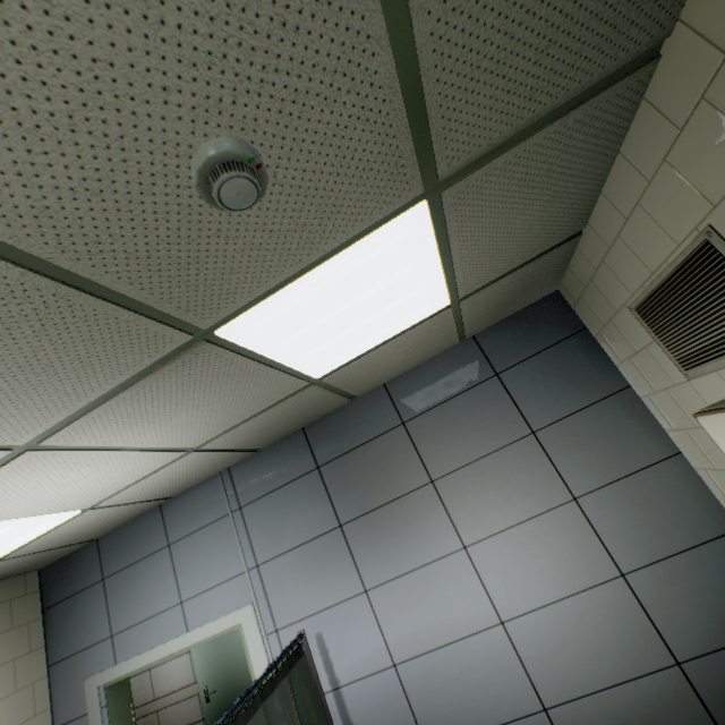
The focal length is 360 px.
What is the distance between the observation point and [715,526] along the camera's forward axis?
85.7 inches

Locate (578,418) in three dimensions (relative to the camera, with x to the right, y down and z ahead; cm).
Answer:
(151, 39, 253)

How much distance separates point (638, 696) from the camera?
2.11 metres

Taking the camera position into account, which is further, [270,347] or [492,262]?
[492,262]

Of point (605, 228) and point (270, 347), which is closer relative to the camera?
point (270, 347)

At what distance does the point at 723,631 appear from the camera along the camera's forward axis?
2.06 meters

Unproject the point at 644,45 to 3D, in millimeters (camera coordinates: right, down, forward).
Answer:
(836, -941, 1077)

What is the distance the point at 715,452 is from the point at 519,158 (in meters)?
1.95

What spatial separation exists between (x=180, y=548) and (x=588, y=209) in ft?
13.1

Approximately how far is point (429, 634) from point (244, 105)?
10.1 feet

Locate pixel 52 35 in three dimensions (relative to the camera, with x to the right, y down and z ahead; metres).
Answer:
(-0.49, -0.52, 0.57)

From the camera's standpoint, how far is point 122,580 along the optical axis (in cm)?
338

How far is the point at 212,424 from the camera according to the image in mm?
2246

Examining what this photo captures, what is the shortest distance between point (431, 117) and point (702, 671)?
316cm

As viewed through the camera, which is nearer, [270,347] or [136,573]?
[270,347]

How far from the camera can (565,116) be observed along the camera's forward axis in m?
1.20

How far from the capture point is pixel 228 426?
2.39 metres

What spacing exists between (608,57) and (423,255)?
31.9 inches

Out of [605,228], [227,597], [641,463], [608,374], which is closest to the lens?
[605,228]

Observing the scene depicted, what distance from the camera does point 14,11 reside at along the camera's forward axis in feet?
1.76

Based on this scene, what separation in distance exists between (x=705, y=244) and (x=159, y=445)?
2.80 meters

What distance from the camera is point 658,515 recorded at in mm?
2271

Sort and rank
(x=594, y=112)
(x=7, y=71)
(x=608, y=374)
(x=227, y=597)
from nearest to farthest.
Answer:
(x=7, y=71) → (x=594, y=112) → (x=608, y=374) → (x=227, y=597)
